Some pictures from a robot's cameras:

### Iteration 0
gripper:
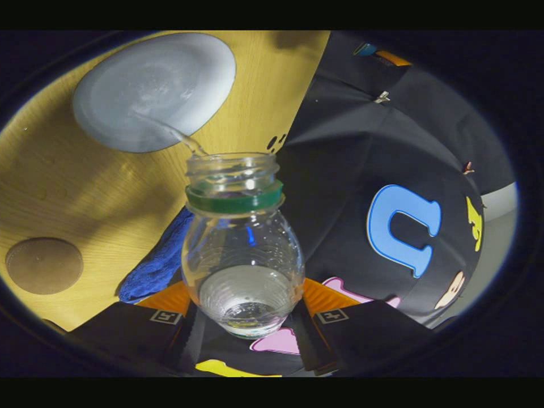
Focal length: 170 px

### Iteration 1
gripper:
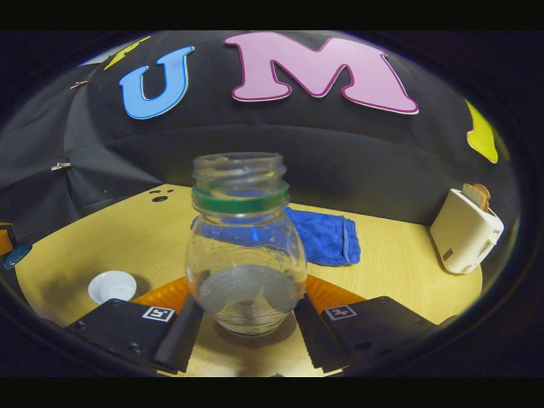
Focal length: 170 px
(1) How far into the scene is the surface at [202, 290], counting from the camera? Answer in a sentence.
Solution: Judging by eye, the surface at [202, 290] is 7.2 cm from the camera.
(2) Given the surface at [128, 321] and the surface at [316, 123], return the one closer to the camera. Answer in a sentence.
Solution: Of the surface at [128, 321] and the surface at [316, 123], the lower depth value goes to the surface at [128, 321].
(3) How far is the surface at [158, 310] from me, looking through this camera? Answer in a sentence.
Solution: From the viewpoint of this photo, the surface at [158, 310] is 5.8 cm away.
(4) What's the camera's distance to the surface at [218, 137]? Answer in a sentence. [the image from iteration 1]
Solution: Seen from the camera, the surface at [218, 137] lies at a depth of 42.3 cm.
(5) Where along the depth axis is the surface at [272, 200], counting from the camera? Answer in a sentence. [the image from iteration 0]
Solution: The depth of the surface at [272, 200] is 7.6 cm.
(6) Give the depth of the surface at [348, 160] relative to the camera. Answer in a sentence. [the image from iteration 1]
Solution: The camera is separated from the surface at [348, 160] by 39.7 cm.
